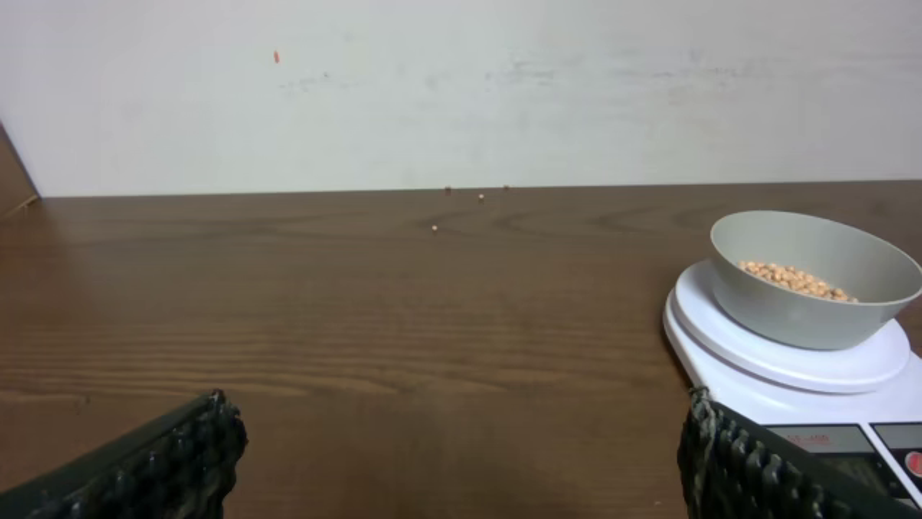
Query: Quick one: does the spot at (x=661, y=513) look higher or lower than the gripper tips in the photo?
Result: Lower
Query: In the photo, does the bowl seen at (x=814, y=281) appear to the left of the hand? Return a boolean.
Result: False
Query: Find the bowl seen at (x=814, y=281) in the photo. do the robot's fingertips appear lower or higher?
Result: Lower
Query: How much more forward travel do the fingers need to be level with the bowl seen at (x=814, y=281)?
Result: 9.0 inches
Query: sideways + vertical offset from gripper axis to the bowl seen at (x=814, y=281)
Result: Right by 10.1 inches, down by 3.6 inches
